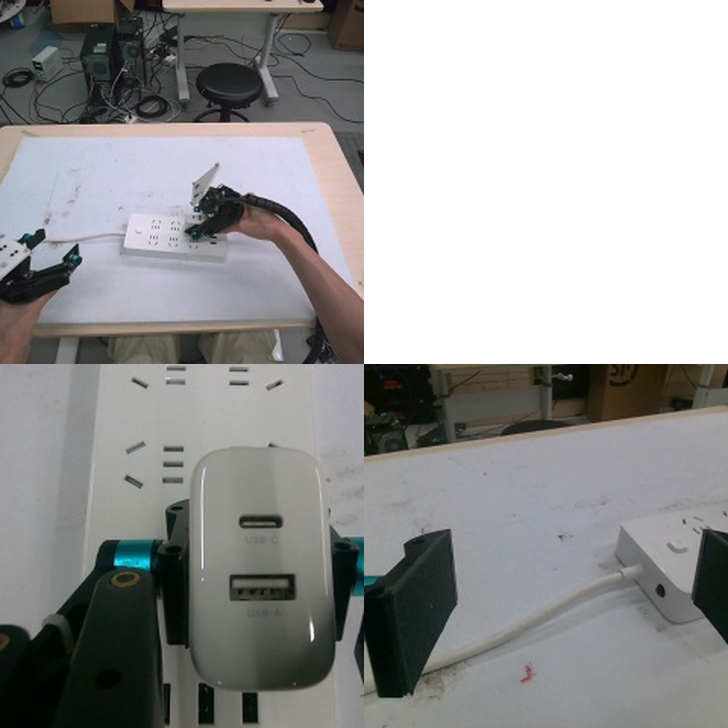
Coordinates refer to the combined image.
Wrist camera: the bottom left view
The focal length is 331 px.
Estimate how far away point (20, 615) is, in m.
0.14
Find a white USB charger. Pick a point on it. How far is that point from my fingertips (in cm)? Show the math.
Where the fingertips would meet: at (244, 565), depth ≈ 11.2 cm
White USB charger: at (264, 569), depth ≈ 7.2 cm
Ahead = object depth - fingertip depth = 7.2 - 11.2 = -4.0 cm
Right of the fingertips ≈ 0.1 cm
Down from the fingertips ≈ -0.1 cm
Distance = sqrt(ahead^2 + right^2 + down^2) = sqrt((-4.0)^2 + 0.1^2 + (-0.1)^2) = 4.0 cm
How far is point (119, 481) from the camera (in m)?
0.12
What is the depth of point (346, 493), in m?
0.15
